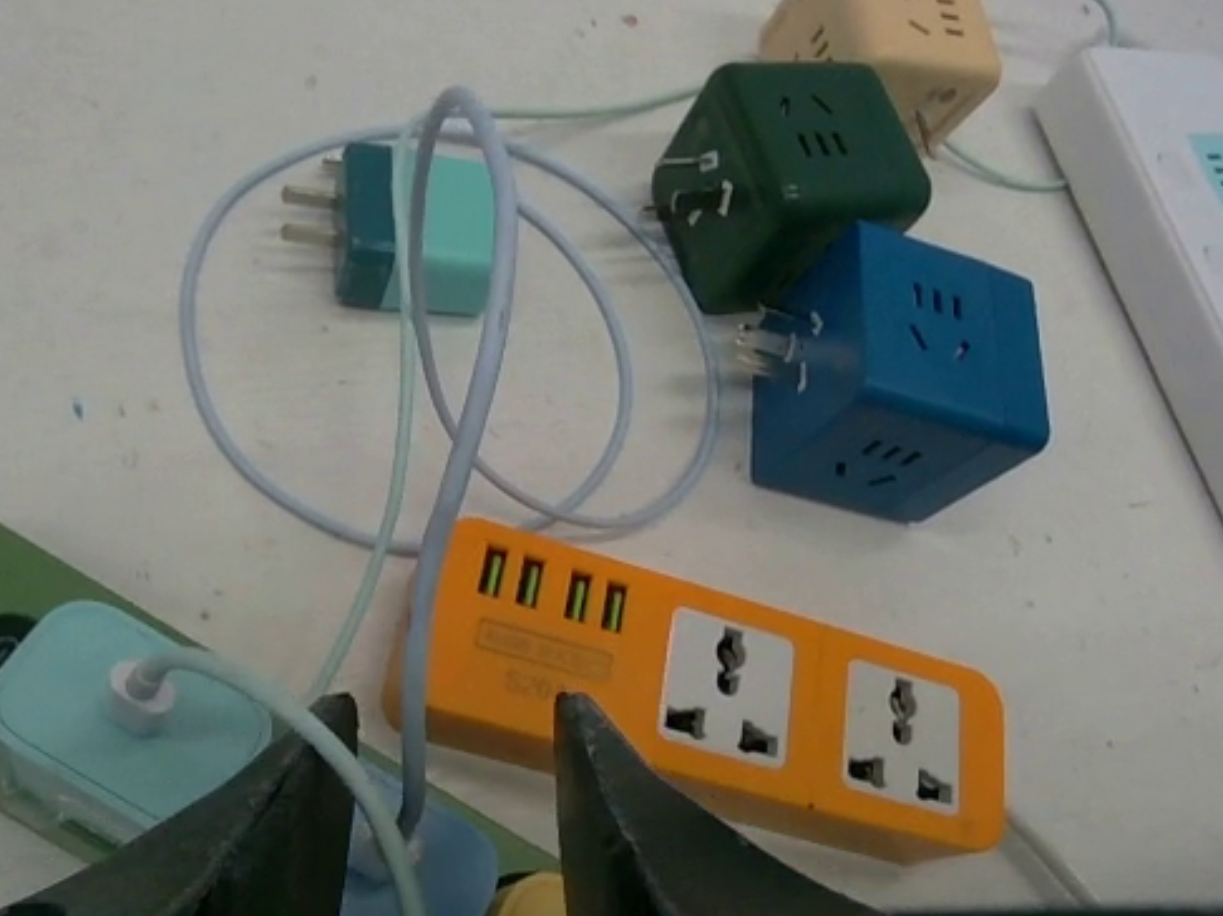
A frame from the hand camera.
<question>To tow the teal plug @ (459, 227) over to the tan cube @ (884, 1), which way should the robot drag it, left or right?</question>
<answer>Right</answer>
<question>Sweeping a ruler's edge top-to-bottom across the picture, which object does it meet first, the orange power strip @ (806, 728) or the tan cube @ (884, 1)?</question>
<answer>The tan cube</answer>
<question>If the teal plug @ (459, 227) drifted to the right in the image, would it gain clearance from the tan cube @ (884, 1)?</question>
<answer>No</answer>
